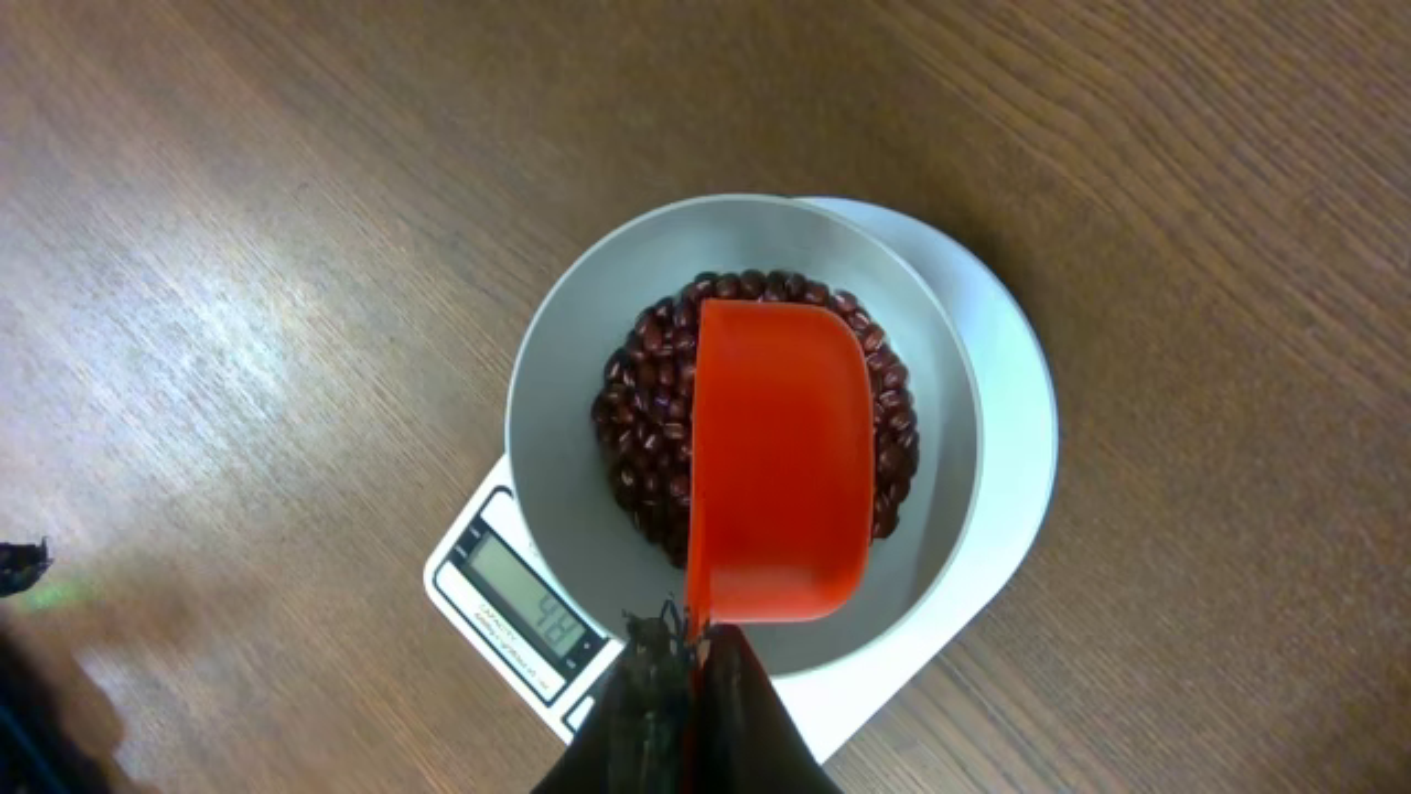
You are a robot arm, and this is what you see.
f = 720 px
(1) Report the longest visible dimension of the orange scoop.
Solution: 5.3 cm.
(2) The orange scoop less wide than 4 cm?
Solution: Yes.
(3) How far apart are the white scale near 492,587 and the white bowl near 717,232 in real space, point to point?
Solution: 16.2 cm.
